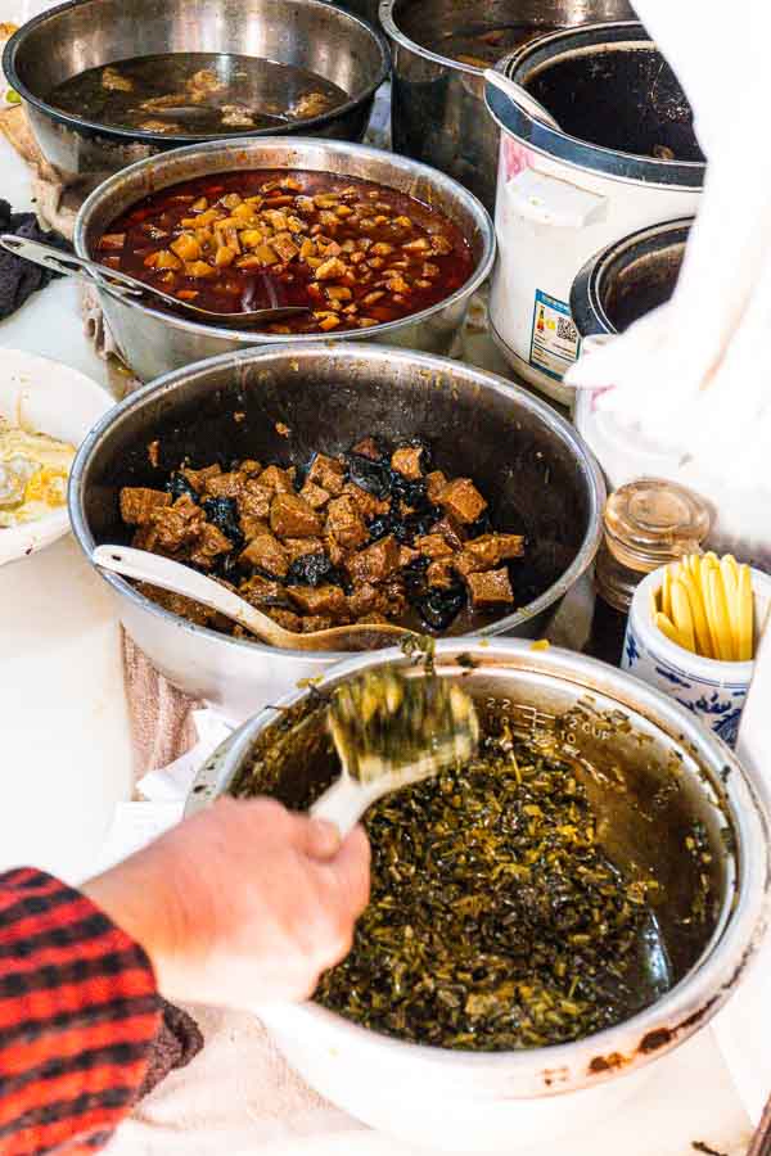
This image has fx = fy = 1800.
### Which lies at the greater depth: pixel <199, 913> or the metal pot with broth at <197, 94>?
It's the metal pot with broth at <197, 94>.

### Please report the distance between the lens and the glass jar with metal lid.
It's about 38.8in away.

### Of the white ceramic spoon at <238, 605> and the stainless steel pot at <332, 424>, is the latter farther from the camera? Return a boolean.
true

### Estimate depth: pixel <661, 930>.
Depth: 35.0in.

### How far is pixel <27, 380> from me, looking through this camera?
I'd estimate 48.5in.

### Estimate the camera's range to pixel <632, 174>.
Its depth is about 42.4in.

### I'm wondering how far the metal pot with broth at <197, 94> is from the glass jar with metal lid at <640, 550>.
I'd say 27.4in.

